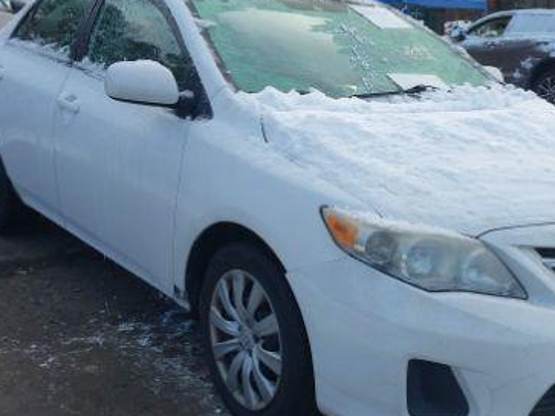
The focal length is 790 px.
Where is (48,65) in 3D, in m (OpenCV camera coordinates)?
(-1.18, -0.74, 4.24)

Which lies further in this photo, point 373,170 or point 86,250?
point 86,250

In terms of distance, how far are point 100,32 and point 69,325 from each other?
1407 mm

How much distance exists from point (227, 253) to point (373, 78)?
44.2 inches

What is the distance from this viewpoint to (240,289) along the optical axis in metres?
2.74

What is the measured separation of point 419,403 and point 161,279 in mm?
1364

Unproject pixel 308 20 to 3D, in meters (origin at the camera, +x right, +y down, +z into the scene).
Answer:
(0.14, -0.85, 3.61)

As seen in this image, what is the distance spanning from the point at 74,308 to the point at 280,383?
5.70 feet

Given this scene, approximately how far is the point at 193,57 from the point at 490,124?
3.93ft

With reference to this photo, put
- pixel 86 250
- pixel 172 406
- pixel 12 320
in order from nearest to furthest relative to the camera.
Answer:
pixel 172 406
pixel 12 320
pixel 86 250

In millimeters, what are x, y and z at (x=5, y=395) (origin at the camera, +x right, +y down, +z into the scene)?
(-1043, 723, 3163)

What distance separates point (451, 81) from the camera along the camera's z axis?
3.64 m

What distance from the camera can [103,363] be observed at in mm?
3422

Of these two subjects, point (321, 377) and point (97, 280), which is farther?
point (97, 280)

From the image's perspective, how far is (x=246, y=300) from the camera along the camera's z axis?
2.73 metres

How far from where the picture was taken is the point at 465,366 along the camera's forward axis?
85.0 inches

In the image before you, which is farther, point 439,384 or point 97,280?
point 97,280

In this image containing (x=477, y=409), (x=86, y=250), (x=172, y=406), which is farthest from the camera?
(x=86, y=250)

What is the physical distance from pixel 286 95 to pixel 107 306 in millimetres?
1608

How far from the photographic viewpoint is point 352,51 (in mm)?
3538

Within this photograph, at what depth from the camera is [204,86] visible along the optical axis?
3.09m

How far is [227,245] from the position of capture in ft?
9.21

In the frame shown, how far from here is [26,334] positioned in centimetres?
371
